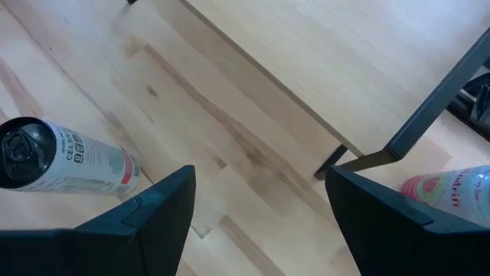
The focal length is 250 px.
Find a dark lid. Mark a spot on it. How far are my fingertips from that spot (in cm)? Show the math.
Where the fingertips would meet: at (267, 179), depth ≈ 10.9 cm
Dark lid: at (26, 153), depth ≈ 18.3 cm
Forward = object depth − fingertip depth = 18.3 − 10.9 = 7.4 cm
Right of the fingertips ≈ -17.1 cm
Down from the fingertips ≈ -0.6 cm
Straight-line distance = √(forward² + right² + down²) = √(7.4² + (-17.1)² + (-0.6)²) = 18.6 cm
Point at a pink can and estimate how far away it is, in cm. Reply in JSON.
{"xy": [452, 194], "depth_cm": 22.9}
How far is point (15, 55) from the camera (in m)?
0.382
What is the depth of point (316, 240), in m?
0.309
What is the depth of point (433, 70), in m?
0.203
